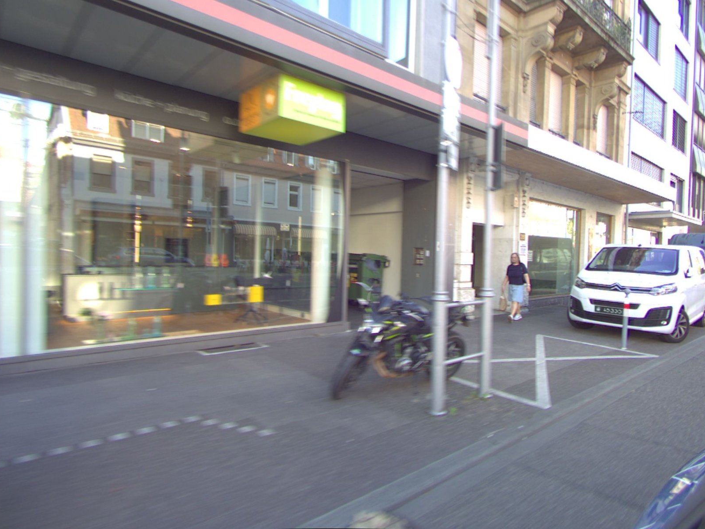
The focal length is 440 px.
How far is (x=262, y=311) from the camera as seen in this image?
9.24 meters

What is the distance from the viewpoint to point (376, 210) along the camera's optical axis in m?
11.2

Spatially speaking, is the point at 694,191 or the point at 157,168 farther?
the point at 694,191

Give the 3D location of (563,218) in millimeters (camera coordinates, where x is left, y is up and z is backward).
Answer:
(-6674, 1408, -14153)

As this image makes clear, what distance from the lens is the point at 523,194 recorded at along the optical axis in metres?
11.9

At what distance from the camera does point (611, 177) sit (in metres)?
12.8

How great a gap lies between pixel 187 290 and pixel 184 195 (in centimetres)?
365

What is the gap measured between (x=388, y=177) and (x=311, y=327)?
437 cm

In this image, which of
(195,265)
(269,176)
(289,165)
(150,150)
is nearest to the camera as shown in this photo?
(150,150)

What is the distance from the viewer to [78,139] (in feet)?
22.8

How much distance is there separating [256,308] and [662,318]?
297 inches

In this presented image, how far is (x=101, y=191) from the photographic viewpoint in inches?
400

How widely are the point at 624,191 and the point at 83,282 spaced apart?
1615cm

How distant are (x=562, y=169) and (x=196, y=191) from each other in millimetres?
9844

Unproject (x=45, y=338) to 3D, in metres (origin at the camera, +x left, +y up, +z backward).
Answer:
(4.35, -1.00, -6.02)

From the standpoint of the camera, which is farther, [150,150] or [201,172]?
[201,172]

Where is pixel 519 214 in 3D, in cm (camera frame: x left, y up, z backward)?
(-447, 130, -1194)

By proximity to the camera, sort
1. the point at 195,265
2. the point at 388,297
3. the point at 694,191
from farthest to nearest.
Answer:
the point at 694,191 > the point at 195,265 > the point at 388,297

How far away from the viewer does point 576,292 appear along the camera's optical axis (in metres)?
9.32

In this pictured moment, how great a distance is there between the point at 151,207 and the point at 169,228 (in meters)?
0.62

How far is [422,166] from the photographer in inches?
361

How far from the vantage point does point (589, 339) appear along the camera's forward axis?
26.8 feet

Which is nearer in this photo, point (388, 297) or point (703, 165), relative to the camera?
point (388, 297)
